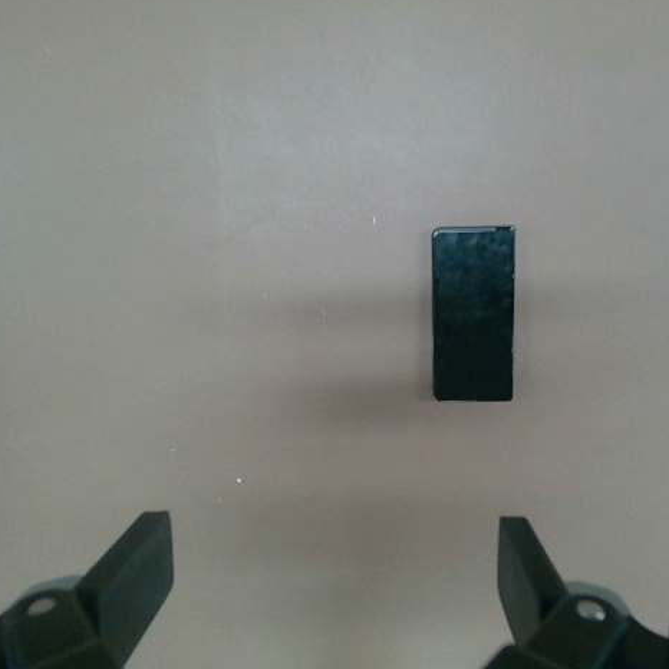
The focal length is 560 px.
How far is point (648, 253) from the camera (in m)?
0.487
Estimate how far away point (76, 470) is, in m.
0.534
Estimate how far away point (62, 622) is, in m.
0.102
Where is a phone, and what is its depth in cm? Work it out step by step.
Location: (474, 259)
Edges: (473, 227), (473, 399)
Apparent size = 399 − 227 = 172 px
Real size ≈ 15.4 cm
Depth = focal length × real size ÷ apparent size = 560 × 15.4 ÷ 172 = 50.1 cm
